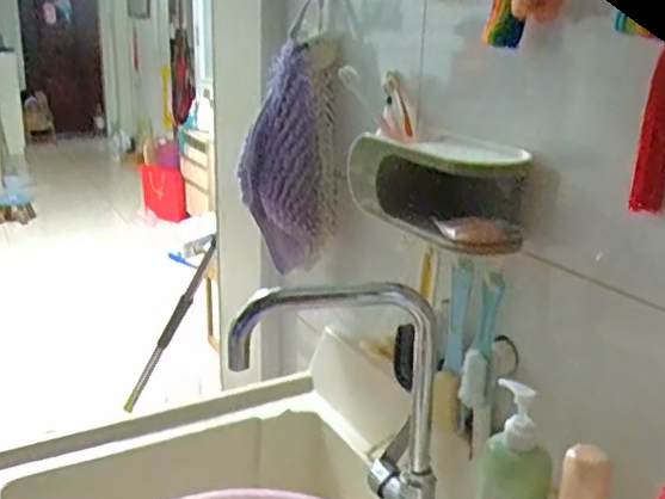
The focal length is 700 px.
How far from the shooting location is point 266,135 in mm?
1029

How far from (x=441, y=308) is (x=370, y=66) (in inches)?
16.37

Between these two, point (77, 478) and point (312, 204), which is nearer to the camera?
point (77, 478)

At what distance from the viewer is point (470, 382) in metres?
0.784

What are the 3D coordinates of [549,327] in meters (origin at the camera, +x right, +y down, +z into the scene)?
(0.246, 0.089, 0.793)

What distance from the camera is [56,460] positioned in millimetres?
952

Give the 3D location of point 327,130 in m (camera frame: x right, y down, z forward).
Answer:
(-0.007, -0.183, 1.074)

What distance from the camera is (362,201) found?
2.802ft

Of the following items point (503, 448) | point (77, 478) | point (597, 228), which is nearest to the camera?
point (503, 448)

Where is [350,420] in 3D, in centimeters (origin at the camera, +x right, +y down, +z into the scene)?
(2.9, 28.0, 114.0)

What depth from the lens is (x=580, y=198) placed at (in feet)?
2.464

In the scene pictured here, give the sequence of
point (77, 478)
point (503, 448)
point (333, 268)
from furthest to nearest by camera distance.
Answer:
1. point (333, 268)
2. point (77, 478)
3. point (503, 448)

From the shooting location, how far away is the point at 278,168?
1051 millimetres

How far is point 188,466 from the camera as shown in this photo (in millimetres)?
1025

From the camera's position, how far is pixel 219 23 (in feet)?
4.517

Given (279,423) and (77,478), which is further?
(279,423)

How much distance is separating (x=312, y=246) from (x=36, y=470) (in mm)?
503

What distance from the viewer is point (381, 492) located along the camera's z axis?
0.840 metres

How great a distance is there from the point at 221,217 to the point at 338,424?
0.599 metres

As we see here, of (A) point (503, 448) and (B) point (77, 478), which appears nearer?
(A) point (503, 448)

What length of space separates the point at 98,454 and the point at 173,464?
0.355 feet

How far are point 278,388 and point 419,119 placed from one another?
0.497m

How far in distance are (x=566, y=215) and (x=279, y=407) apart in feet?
1.890
